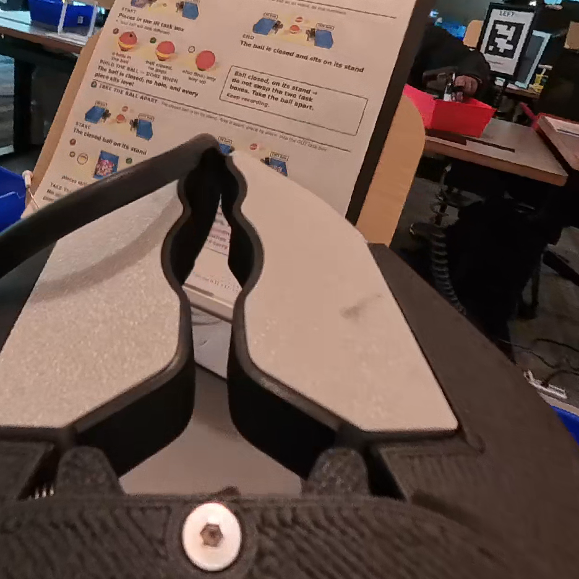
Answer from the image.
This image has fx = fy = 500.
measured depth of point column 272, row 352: 7.8 centimetres
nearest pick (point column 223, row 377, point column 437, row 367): point column 437, row 367
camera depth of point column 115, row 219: 9.6 centimetres
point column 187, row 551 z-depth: 5.5 centimetres
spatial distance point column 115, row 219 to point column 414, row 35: 40.6 centimetres
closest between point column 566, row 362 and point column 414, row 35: point column 414, row 35
